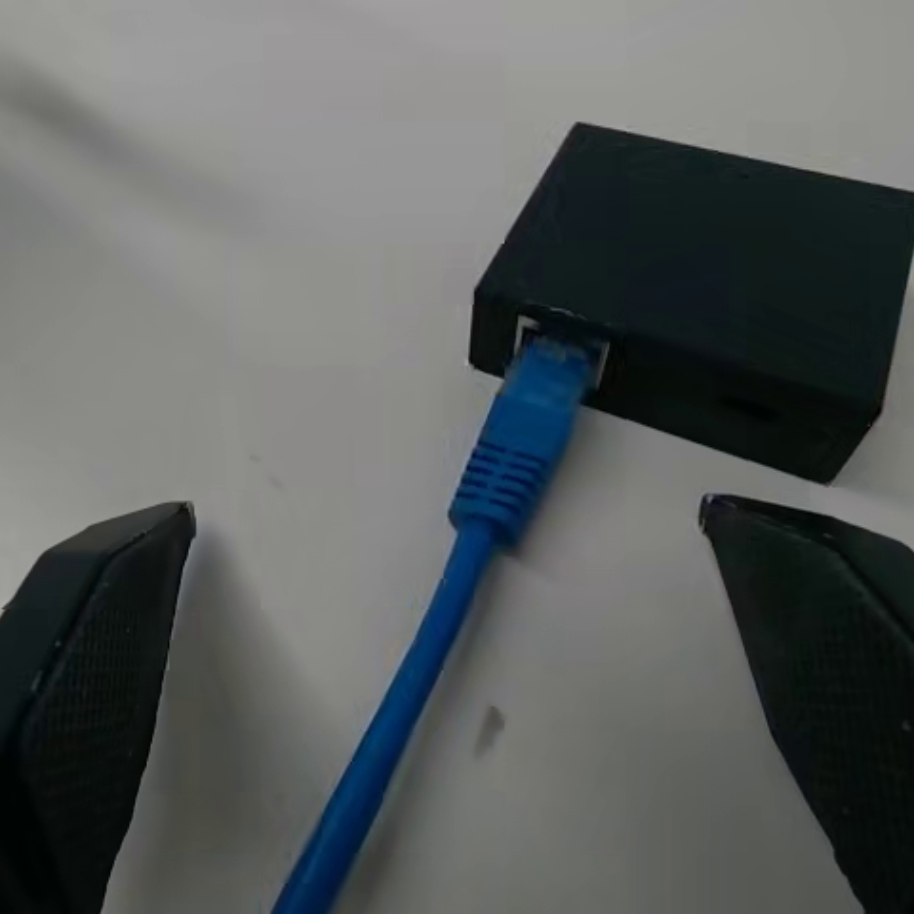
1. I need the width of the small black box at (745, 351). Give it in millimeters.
It measures about 56 millimeters.
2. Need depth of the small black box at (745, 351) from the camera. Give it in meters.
That's 0.101 meters.
